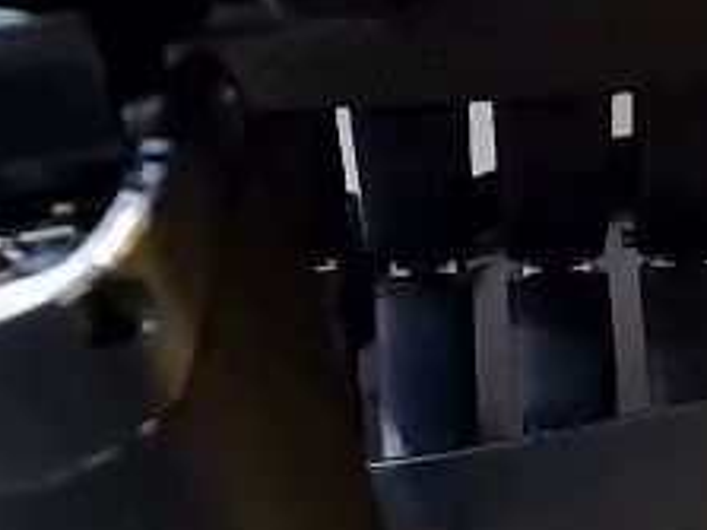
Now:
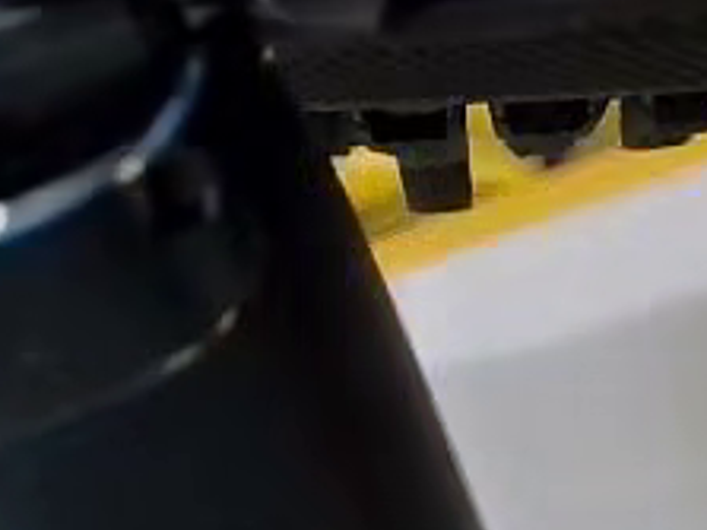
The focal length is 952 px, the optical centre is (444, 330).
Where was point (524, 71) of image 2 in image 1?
on the gripper
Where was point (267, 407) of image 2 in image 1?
on the gripper
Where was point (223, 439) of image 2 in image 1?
on the gripper
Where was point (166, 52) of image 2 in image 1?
on the gripper
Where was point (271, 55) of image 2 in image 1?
on the gripper
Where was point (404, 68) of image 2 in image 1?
on the gripper
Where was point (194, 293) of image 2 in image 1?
on the gripper
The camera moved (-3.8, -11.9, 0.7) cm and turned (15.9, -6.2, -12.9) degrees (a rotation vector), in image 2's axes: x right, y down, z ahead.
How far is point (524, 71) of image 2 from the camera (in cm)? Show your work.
In image 1: it moves with the camera, so can't triangulate
Depth by eye ≈ 7.6 cm
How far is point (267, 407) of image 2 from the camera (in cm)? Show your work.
In image 1: it moves with the camera, so can't triangulate
Depth by eye ≈ 6.4 cm
